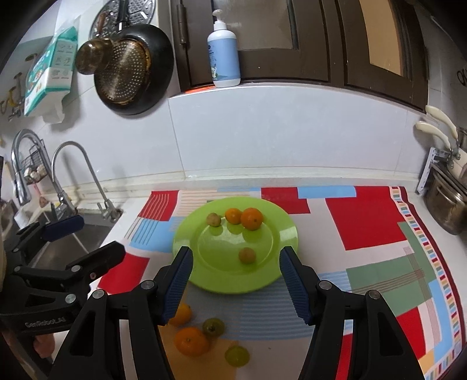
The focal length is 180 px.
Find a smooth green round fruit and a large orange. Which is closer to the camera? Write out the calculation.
Smooth green round fruit: pixel (213, 326), depth ≈ 17.4 cm
Large orange: pixel (252, 218), depth ≈ 30.9 cm
Depths: 17.4 < 30.9
Closer: smooth green round fruit
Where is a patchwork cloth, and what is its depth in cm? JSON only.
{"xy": [364, 239], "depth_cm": 27.5}
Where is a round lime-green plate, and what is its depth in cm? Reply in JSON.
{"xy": [218, 268], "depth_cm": 26.8}
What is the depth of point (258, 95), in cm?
30.8
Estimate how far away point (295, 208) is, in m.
0.37
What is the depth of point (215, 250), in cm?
29.9
